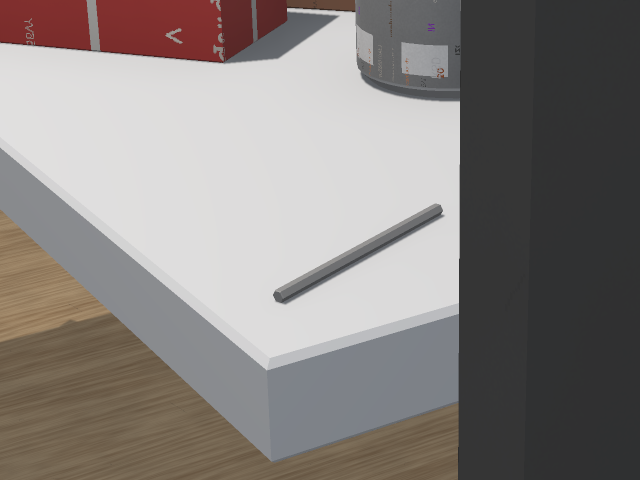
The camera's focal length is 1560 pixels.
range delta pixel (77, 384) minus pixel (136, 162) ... 122.1 centimeters.
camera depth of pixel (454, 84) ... 56.1 centimeters.
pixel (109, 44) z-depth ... 63.4 centimeters.
